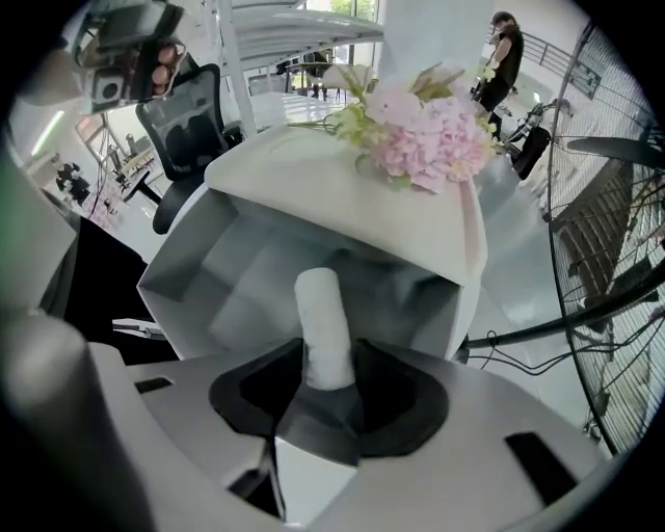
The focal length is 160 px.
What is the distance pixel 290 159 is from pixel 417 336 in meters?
0.181

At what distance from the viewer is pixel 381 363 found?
2.55 inches

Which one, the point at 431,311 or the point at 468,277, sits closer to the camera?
the point at 468,277

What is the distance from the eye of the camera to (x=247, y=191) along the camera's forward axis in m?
0.108

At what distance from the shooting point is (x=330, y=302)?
0.102 m

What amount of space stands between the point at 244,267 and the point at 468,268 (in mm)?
178

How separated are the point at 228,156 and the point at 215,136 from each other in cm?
95.5

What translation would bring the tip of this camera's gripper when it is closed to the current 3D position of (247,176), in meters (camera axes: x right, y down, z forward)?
(-0.067, -0.127, 0.009)

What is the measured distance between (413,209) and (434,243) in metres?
0.027

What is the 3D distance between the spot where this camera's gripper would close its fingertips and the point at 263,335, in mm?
52

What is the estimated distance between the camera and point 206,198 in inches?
4.86

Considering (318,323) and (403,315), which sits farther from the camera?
(403,315)

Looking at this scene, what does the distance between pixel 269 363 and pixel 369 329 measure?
0.285 feet

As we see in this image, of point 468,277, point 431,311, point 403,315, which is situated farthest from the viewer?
point 403,315

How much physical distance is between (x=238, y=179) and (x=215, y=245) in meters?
0.080

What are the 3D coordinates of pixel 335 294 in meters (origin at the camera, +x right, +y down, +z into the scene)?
(0.001, 0.023, 0.104)

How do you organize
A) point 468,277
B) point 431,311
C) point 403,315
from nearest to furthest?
1. point 468,277
2. point 431,311
3. point 403,315

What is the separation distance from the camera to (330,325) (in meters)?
0.097

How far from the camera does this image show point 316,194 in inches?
3.99

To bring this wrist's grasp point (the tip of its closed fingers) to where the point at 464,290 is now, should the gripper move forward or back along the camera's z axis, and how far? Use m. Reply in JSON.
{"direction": "back", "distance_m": 0.022}

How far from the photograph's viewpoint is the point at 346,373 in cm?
8.8

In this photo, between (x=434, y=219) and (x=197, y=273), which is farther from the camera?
(x=197, y=273)

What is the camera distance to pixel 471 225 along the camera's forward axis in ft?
0.286

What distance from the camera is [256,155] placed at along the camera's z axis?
12.9cm

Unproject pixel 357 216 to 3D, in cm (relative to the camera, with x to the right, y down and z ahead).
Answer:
(1.5, -2.7, 9.3)

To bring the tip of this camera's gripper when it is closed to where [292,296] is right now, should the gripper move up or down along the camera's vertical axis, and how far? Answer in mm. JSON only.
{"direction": "up", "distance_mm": 23}

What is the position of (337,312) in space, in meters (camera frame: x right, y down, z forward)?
(0.003, 0.034, 0.101)
